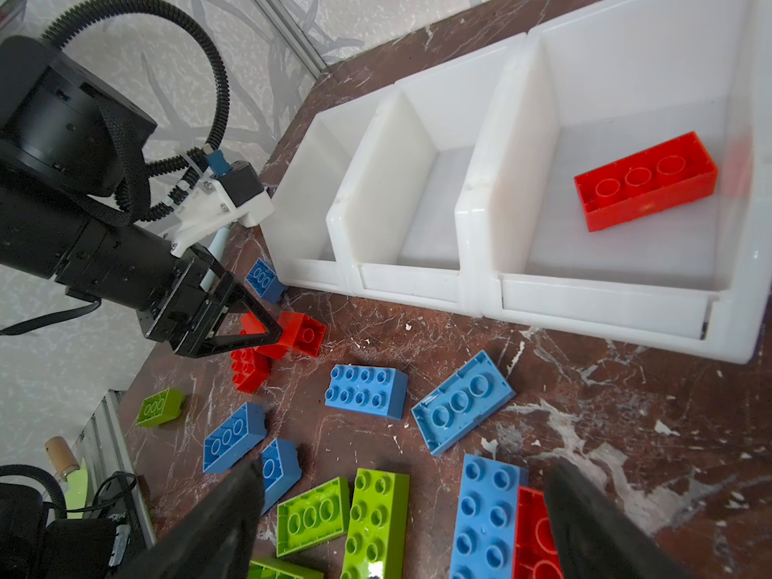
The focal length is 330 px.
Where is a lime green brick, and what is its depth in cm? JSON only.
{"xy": [312, 514], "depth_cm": 24.4}
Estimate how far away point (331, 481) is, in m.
0.239
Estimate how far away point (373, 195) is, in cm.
28.1
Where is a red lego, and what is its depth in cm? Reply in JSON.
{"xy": [668, 176], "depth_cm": 18.9}
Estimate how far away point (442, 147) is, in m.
0.339
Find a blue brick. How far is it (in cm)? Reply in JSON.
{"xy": [472, 394], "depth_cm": 21.2}
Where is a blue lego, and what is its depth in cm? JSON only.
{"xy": [234, 439], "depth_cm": 31.3}
